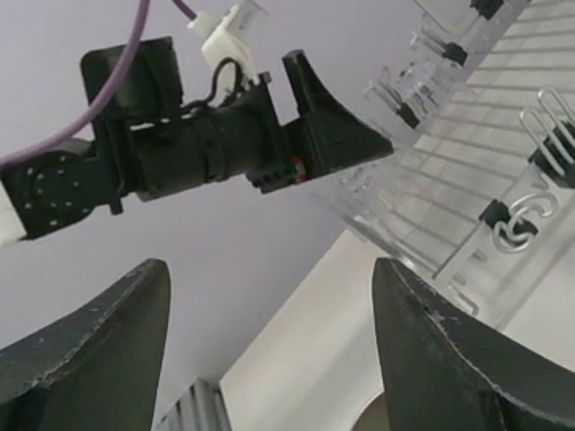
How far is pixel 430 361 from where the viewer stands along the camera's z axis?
9.7cm

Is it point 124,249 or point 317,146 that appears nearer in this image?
point 317,146

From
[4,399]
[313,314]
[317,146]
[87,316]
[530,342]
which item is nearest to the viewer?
[4,399]

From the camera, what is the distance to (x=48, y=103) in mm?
770

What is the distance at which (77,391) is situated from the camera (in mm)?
82

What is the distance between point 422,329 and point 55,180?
1.283 feet

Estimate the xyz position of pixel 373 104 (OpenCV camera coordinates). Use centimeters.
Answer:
(11.5, -14.7, 83.1)

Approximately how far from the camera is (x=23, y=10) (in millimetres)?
741

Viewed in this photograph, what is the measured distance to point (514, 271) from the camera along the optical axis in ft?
1.670

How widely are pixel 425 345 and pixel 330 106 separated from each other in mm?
408

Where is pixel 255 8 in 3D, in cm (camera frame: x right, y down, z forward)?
(-2.6, -16.9, 50.7)

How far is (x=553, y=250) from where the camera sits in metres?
0.490

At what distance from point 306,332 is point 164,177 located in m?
0.329

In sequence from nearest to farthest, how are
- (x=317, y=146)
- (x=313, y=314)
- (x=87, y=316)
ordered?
1. (x=87, y=316)
2. (x=317, y=146)
3. (x=313, y=314)

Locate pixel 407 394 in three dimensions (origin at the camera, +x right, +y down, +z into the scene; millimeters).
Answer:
(21, 32, 113)

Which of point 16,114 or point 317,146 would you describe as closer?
point 317,146

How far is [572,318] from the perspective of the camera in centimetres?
43.1

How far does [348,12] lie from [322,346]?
1.444 ft

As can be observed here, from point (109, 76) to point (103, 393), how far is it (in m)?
0.381

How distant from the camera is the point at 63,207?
449 millimetres

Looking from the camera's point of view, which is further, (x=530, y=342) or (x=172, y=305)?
(x=172, y=305)

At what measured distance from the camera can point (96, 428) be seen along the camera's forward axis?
0.090 meters

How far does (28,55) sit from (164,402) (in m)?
0.497
